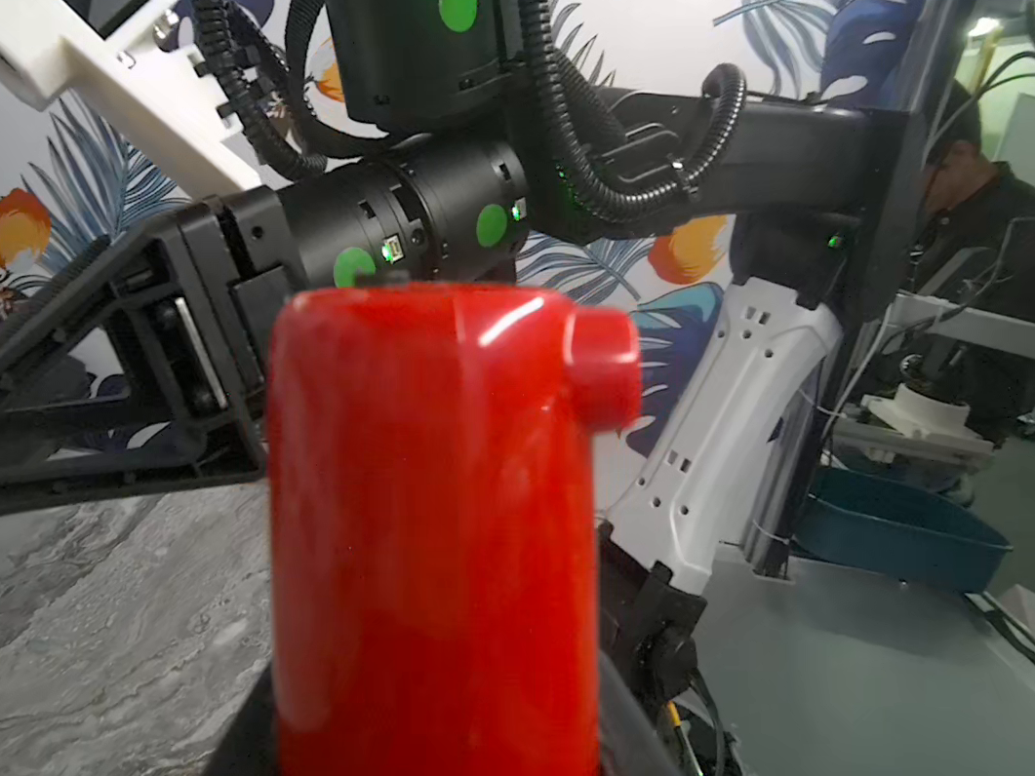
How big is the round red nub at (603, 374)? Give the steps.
Physical size ≈ 1.3 cm
Endpoints: (598, 308), (609, 432)
Size in the image = √((609 − 598)² + (432 − 308)²) = 124 px
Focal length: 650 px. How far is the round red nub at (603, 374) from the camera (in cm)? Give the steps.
Distance from the camera = focal length × physical size / size in the image = 650 × 1.3 / 124 = 6.8 cm
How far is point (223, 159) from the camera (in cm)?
20.8
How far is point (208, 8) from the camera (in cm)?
18.7
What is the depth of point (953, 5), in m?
0.573
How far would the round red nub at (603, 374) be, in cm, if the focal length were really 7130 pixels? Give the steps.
Distance from the camera = focal length × physical size / size in the image = 7130 × 1.3 / 124 = 74.8 cm
